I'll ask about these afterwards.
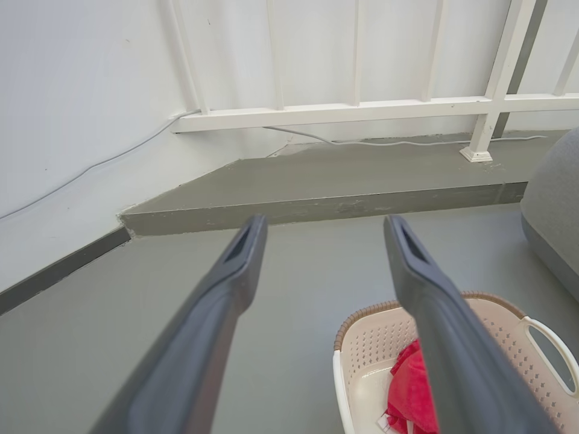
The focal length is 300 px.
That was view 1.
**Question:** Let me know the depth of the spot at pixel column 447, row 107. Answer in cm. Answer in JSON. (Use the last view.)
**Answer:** {"answer_cm": 73.9}

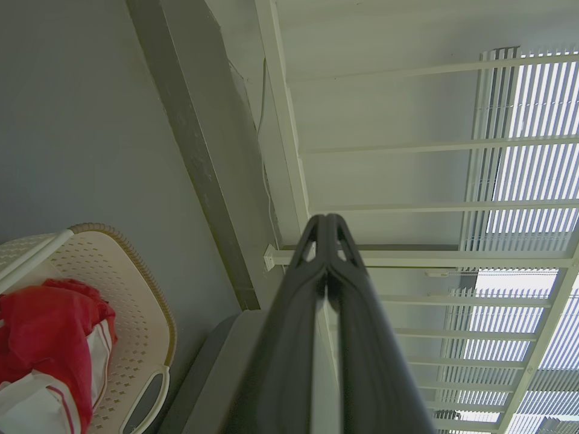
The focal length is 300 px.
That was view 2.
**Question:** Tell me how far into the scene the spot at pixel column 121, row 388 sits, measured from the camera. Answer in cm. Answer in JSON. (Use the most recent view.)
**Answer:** {"answer_cm": 46.6}

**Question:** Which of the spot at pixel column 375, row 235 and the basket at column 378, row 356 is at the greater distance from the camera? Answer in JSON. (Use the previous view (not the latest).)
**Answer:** {"answer": "spot at pixel column 375, row 235"}

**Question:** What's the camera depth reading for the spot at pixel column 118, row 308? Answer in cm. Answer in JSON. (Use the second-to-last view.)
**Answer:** {"answer_cm": 63.7}

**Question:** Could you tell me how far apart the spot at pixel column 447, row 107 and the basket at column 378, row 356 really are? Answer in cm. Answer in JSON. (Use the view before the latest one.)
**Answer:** {"answer_cm": 64.6}

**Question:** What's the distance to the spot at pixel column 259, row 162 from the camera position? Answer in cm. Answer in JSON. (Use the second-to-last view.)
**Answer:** {"answer_cm": 93.1}

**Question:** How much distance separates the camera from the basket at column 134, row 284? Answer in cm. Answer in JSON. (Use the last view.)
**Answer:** {"answer_cm": 47.1}

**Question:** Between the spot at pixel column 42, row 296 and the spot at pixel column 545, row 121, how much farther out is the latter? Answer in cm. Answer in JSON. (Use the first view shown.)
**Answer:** {"answer_cm": 28.9}

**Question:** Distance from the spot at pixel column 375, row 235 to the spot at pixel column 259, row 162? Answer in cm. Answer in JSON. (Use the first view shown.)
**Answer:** {"answer_cm": 42.9}

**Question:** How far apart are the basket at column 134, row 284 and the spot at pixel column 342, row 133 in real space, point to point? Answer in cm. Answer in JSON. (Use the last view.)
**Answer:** {"answer_cm": 76.6}

